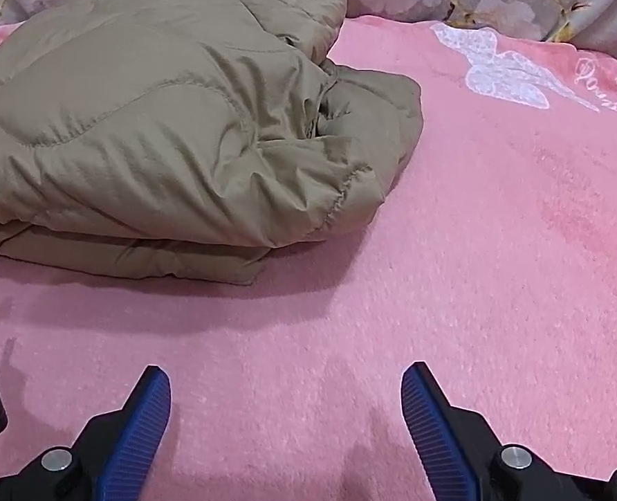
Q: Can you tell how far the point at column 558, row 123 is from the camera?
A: Approx. 0.389 metres
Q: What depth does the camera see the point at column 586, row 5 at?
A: Approx. 0.540 metres
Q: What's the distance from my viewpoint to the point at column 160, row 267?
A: Approx. 0.182 metres
